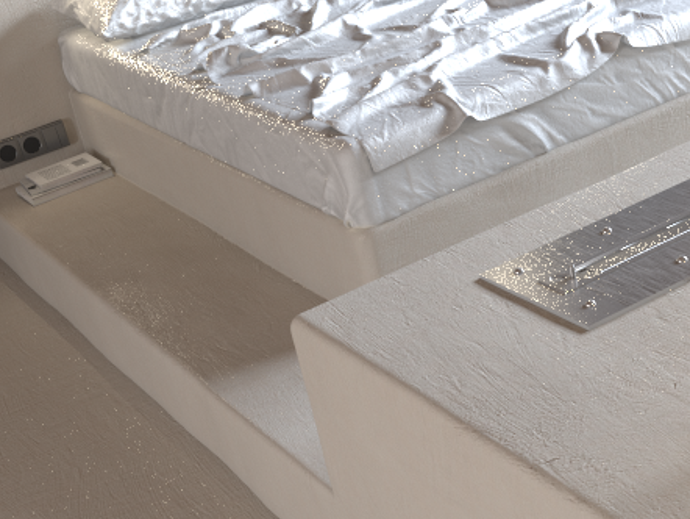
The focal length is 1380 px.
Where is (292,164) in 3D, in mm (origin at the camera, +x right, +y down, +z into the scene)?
(-117, -214, 3202)

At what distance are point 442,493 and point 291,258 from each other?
1.42 m

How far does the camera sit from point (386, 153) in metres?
2.97

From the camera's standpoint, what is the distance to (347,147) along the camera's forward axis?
295 centimetres

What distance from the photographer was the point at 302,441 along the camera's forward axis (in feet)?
8.87

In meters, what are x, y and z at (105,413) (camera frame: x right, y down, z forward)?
(-0.59, 0.38, 3.46)

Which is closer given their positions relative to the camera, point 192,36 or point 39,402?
point 39,402

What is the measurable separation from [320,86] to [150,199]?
104 centimetres

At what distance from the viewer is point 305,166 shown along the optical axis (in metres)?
3.14

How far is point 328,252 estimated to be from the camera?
10.4 feet

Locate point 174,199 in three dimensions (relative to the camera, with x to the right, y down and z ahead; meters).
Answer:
(-0.49, -0.17, 4.09)

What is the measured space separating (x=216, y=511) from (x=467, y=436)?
3.84 ft

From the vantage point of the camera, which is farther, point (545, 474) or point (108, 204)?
point (108, 204)

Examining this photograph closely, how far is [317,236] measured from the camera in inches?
126

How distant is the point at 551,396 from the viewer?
1910 millimetres

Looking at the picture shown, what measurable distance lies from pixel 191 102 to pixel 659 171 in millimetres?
1484

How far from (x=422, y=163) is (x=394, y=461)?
1.01 metres

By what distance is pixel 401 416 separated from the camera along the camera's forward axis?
2.07 m

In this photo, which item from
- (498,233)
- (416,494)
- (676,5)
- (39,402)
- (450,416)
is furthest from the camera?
(39,402)

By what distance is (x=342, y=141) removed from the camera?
9.76 ft

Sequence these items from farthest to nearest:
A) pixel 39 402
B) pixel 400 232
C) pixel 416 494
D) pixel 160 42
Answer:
pixel 160 42, pixel 39 402, pixel 400 232, pixel 416 494

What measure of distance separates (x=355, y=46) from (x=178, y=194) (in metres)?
0.73

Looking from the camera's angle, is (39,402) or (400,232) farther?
(39,402)
